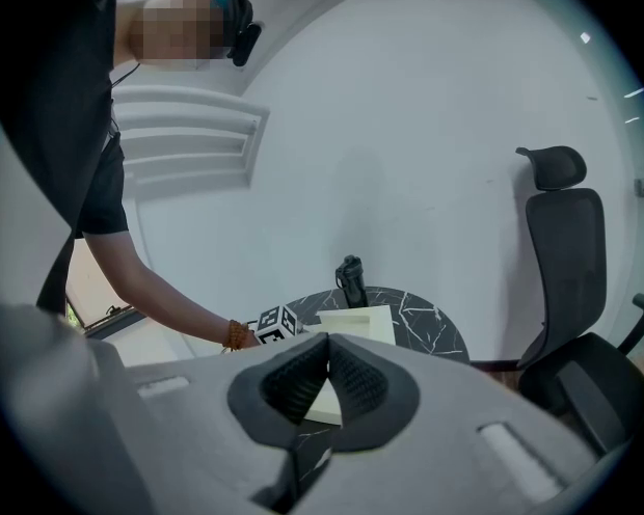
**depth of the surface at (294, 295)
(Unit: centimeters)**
141.8cm, roughly.

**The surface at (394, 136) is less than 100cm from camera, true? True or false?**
True

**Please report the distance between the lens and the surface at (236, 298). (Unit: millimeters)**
Roughly 1214mm from the viewpoint.

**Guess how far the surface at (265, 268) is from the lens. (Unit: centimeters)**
About 143.4cm from the camera.

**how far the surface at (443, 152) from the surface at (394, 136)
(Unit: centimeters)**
It comes to 22.7cm.

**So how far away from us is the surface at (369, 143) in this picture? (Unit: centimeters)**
I'd estimate 65.7cm.

